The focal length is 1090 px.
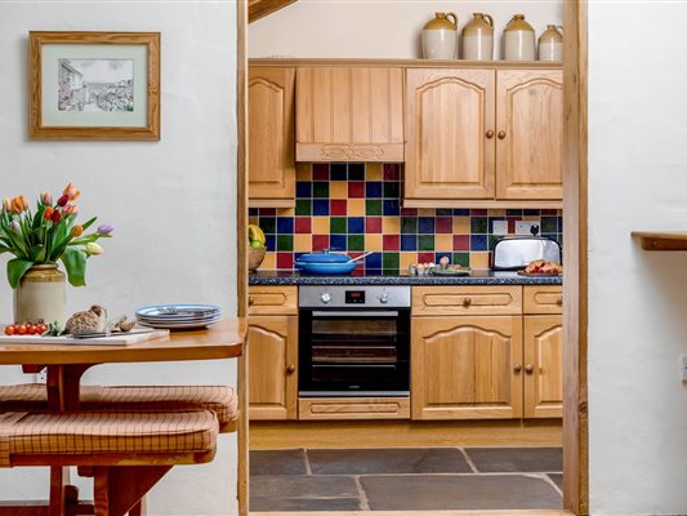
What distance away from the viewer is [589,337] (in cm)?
363

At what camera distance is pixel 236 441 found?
355 cm

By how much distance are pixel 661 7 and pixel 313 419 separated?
105 inches

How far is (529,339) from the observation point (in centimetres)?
538

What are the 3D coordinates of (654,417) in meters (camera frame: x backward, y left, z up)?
(-3.69, -1.06, -0.54)

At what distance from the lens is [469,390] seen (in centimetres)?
538

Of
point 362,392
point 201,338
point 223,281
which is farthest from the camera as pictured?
point 362,392

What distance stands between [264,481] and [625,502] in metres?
1.57

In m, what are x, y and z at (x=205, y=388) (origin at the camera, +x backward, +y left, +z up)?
(-2.94, 0.37, -0.35)

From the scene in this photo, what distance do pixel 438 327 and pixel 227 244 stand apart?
2.08 meters

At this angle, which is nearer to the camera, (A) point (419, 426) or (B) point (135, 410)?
(B) point (135, 410)

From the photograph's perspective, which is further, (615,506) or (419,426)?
(419,426)

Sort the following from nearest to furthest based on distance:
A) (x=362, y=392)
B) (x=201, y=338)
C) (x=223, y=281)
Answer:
1. (x=201, y=338)
2. (x=223, y=281)
3. (x=362, y=392)

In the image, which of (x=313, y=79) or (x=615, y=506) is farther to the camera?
(x=313, y=79)

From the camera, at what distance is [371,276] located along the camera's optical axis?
5.41m

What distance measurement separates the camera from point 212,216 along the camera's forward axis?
138 inches

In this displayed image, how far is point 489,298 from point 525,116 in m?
1.03

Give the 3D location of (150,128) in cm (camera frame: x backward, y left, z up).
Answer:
(-349, 62, 41)

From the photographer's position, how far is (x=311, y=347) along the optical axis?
535 cm

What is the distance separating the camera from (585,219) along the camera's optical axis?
361 cm

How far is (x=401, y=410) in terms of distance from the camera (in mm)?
5368

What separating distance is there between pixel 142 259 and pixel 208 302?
25cm

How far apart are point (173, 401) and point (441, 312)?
8.97 feet
